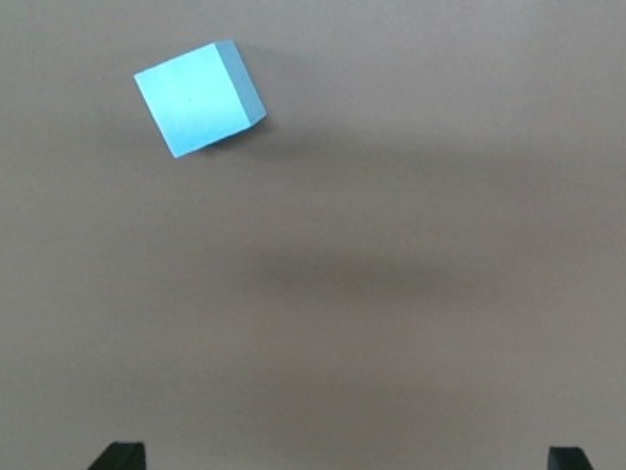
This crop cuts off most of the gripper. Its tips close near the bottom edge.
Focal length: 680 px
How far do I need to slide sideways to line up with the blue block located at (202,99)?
Left 0.119 m.
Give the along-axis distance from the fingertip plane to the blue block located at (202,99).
0.307 m.
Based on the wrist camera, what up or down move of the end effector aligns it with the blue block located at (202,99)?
Up 0.106 m.
